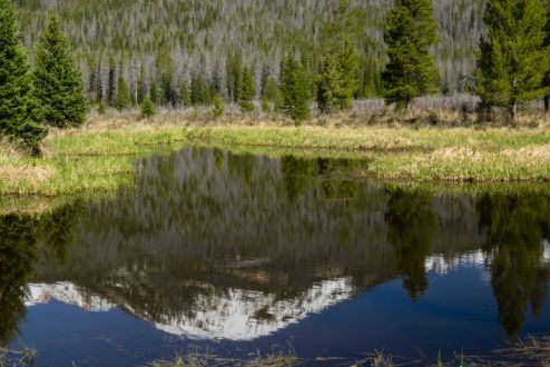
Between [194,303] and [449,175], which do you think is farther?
[449,175]

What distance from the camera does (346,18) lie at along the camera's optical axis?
6244 cm

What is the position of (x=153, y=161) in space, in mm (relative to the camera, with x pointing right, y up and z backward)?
(-7304, 1286, -37281)

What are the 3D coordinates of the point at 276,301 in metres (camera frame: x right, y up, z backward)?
(0.01, -1.96, -10.40)

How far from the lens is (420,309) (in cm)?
1013

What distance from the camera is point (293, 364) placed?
7506 millimetres

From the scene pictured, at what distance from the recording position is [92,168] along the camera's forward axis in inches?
1037

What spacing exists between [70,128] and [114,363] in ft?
162

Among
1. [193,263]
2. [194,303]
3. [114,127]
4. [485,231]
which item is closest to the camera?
[194,303]

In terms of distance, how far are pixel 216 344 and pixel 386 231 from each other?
8857 mm

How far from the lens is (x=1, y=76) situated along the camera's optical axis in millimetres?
30515

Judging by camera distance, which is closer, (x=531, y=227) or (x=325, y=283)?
(x=325, y=283)

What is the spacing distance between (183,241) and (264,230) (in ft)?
8.10

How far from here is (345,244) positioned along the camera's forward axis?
1505 cm

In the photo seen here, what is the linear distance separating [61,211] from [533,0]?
112ft

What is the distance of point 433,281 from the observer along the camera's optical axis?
39.4 ft

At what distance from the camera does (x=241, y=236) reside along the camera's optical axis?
1642 centimetres

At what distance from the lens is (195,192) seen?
24.4m

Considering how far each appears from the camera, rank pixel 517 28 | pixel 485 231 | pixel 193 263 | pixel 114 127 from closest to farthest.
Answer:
pixel 193 263 < pixel 485 231 < pixel 517 28 < pixel 114 127

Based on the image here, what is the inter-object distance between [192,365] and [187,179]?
21.5 metres

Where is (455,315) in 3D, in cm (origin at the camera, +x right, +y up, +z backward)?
(272, -201, -980)

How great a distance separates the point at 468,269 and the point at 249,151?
32.5m

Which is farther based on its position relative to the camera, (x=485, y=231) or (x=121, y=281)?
(x=485, y=231)
